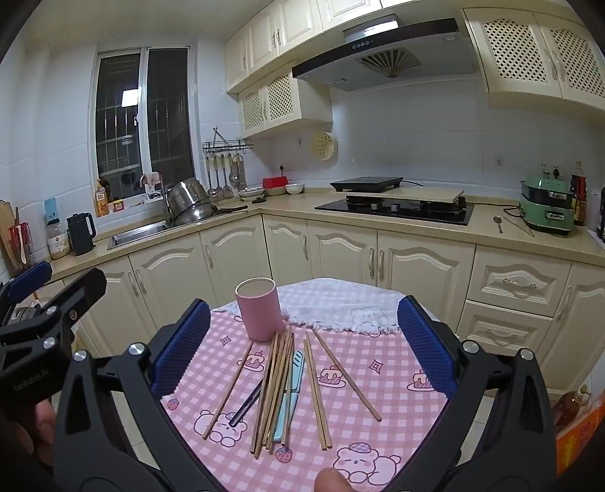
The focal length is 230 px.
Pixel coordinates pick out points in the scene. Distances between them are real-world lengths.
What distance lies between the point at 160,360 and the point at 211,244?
1285mm

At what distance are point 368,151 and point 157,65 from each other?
1.838m

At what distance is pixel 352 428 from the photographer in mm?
226

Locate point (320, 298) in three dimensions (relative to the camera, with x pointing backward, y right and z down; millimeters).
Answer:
(-562, 39, 160)

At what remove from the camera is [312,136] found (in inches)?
66.36

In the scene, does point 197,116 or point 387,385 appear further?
point 197,116

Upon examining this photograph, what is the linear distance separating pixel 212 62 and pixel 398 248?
79.83 inches

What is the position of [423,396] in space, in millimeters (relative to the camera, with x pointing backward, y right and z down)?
(-250, 175, 240)

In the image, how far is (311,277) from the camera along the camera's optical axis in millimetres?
1298

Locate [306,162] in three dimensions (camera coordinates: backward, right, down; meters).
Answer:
(-1.835, 0.017, -0.573)

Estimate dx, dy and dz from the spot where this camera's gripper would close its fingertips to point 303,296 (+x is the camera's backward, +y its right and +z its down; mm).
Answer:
(-449, -4, 122)

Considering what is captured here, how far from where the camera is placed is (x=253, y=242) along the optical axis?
4.795 ft

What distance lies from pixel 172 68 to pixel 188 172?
0.954 m

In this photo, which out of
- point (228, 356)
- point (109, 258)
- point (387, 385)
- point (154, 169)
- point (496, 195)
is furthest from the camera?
point (154, 169)

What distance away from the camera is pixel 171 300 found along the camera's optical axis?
1.104m

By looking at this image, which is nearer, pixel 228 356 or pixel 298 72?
pixel 228 356

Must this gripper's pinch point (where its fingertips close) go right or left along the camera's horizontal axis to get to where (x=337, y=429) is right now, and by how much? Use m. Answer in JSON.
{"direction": "right", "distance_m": 0.043}

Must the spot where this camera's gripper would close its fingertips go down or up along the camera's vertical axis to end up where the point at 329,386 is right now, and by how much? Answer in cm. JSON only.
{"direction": "down", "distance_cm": 20.3}

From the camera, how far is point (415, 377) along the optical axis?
289mm

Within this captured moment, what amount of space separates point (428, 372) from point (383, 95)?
1.528m

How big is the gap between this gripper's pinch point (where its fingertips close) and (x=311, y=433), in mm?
250

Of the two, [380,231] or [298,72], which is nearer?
[380,231]

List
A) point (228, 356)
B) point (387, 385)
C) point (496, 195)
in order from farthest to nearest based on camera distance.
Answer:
point (496, 195), point (228, 356), point (387, 385)

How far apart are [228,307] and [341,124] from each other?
141.9 cm

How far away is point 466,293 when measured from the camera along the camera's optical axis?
0.686 meters

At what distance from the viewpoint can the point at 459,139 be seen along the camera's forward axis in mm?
987

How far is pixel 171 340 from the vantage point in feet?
0.239
